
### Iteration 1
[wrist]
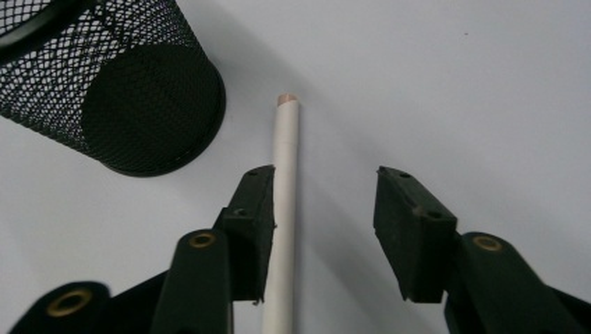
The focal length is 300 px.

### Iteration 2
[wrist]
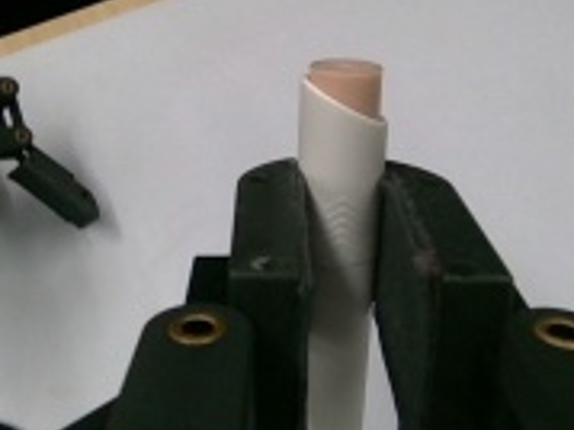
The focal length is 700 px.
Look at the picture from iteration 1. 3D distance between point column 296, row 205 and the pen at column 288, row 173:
17 millimeters.
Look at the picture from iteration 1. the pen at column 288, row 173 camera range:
151 millimeters.
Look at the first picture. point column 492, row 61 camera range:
166 millimeters.
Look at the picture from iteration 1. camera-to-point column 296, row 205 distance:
152 millimeters.
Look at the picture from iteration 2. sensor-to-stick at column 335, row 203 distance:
95 millimeters.
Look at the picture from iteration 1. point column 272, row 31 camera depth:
184 millimeters.
